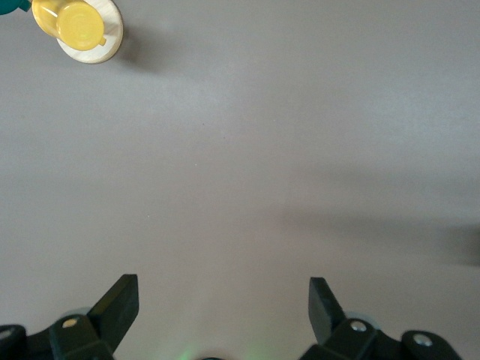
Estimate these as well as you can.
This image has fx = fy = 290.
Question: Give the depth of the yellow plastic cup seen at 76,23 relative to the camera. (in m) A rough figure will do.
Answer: 0.41 meters

